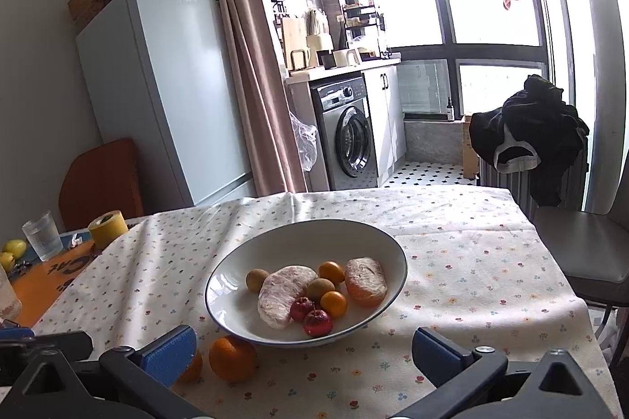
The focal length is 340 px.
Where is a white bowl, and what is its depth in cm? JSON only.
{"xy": [309, 244], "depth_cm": 41.9}
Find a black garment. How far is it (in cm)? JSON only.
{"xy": [535, 115], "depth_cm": 87.1}
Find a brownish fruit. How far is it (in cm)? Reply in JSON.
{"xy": [319, 287], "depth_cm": 33.1}
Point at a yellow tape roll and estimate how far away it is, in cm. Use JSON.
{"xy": [110, 225], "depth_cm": 59.9}
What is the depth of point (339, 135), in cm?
183.6
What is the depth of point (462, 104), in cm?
239.3
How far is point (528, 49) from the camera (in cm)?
178.8
